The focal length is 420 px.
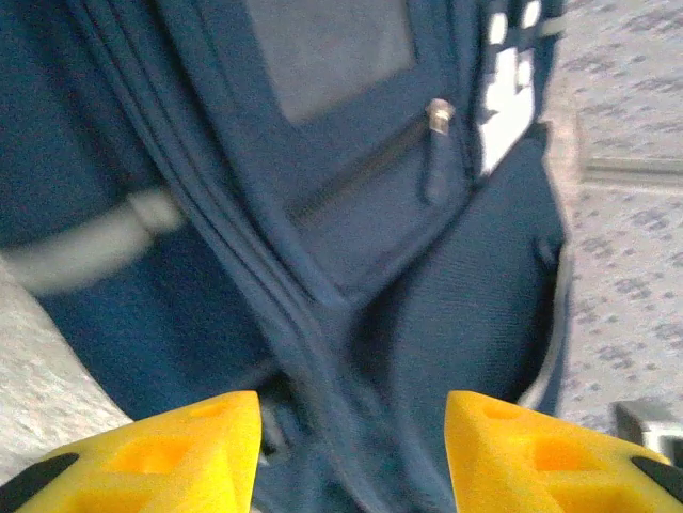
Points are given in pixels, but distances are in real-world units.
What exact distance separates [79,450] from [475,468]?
0.215ft

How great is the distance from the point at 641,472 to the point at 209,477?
63 millimetres

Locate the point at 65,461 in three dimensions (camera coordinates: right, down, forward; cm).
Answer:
(-4.1, 3.1, 6.2)

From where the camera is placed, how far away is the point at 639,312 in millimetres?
659

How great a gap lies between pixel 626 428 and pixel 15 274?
0.326 m

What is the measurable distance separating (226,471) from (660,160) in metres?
0.803

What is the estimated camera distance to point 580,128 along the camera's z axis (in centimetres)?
61.0

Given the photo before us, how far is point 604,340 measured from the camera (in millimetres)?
678

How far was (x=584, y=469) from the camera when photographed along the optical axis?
0.212ft

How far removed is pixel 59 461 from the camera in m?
0.062

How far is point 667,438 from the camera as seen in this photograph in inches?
8.84

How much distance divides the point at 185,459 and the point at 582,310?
2.548 ft

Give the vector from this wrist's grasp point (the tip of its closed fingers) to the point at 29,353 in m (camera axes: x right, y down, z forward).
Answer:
(-0.111, -0.001, 0.052)

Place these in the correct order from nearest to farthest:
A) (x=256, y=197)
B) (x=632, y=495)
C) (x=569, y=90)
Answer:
(x=632, y=495) < (x=256, y=197) < (x=569, y=90)

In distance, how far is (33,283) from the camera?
139 millimetres

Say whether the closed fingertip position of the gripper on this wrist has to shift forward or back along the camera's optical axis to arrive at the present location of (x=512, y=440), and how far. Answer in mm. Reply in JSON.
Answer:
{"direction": "back", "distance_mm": 25}

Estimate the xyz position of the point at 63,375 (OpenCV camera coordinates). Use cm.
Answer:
(-10.3, 4.4, 15.5)

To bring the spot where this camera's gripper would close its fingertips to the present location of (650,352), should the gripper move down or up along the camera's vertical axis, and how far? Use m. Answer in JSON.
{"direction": "down", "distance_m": 0.113}

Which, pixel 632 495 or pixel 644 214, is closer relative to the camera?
pixel 632 495

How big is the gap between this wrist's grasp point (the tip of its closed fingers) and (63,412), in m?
0.127

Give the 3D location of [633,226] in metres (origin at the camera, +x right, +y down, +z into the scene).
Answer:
(0.485, -0.050, 0.682)

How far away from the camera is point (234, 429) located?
0.076 meters

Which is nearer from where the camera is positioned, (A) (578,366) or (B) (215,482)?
(B) (215,482)

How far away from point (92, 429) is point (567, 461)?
172mm

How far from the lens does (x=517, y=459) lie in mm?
63

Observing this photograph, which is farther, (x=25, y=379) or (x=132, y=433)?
(x=25, y=379)

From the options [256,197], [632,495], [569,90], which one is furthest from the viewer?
[569,90]
